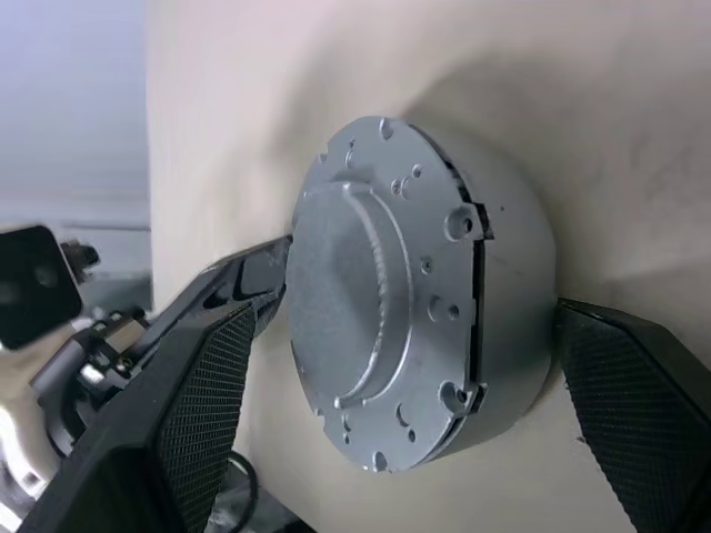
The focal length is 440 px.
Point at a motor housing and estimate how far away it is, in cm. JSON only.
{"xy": [506, 278], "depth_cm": 8.3}
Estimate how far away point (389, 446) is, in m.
0.099
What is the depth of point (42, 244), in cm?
16.4
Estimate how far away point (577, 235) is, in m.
0.101
